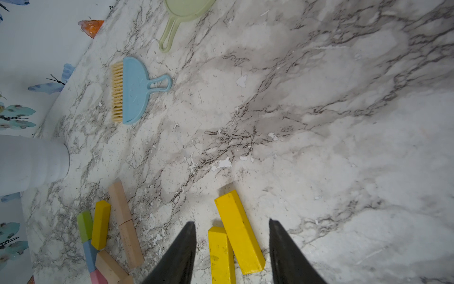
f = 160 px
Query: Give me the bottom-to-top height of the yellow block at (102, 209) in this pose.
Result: 0.016 m.
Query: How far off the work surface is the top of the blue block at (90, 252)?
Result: 0.016 m.
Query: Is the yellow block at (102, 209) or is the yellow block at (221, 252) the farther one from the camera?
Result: The yellow block at (102, 209).
